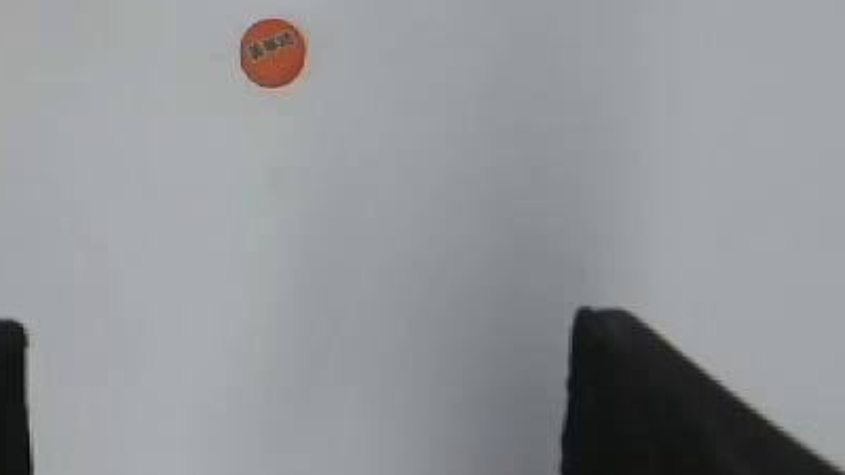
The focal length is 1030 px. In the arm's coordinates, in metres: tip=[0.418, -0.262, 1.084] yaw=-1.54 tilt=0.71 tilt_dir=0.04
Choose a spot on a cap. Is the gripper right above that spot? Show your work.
Cap: at (271, 51)
Going straight down, the gripper lands at: (297, 452)
Gap right in the picture ≈ -0.010 m
Gap up in the picture ≈ 0.171 m
Picture right, in the arm's axes = (cos(yaw), sin(yaw)) = (cos(-1.54), sin(-1.54)) = (0.031, -1.000)
Picture up, in the arm's axes = (-sin(yaw), cos(yaw)) = (1.000, 0.031)
Move = gap right · picture right + gap up · picture up = -0.010 · (0.031, -1.000) + 0.171 · (1.000, 0.031) = (0.171, 0.015) m
Target = tip + move = (0.418, -0.262) + (0.171, 0.015) = (0.589, -0.247) m
Length of the move = √(0.171² + 0.015²) = 0.172 m
Lined up (within 0.02 m)? 0.172 ≥ 0.02, so no
